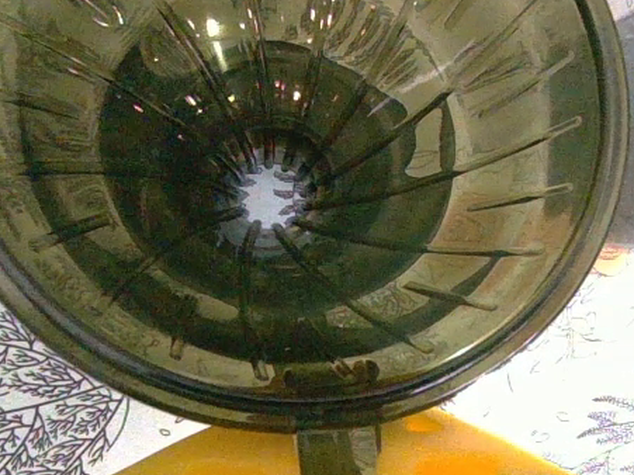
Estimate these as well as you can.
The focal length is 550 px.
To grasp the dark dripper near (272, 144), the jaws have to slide left.
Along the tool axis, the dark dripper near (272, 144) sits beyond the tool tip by 6.7cm.
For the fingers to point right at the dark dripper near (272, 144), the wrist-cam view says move up.
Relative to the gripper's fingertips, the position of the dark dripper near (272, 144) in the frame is higher.
